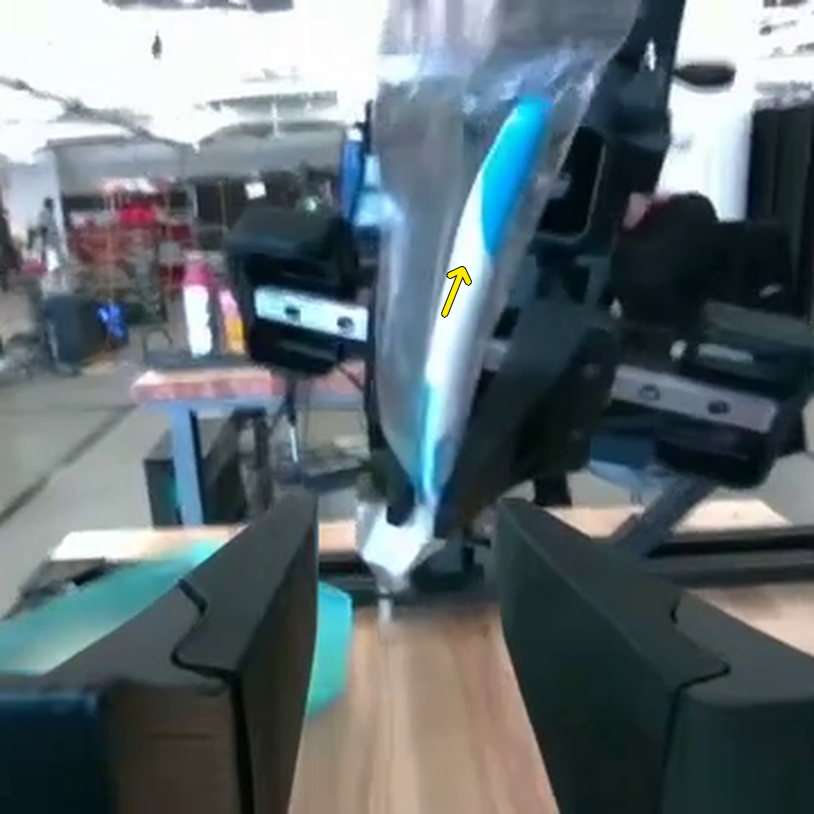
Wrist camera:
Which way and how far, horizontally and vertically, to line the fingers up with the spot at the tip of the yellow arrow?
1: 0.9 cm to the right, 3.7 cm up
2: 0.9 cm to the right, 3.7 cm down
1
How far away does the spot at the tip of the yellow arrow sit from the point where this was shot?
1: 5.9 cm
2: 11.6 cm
2
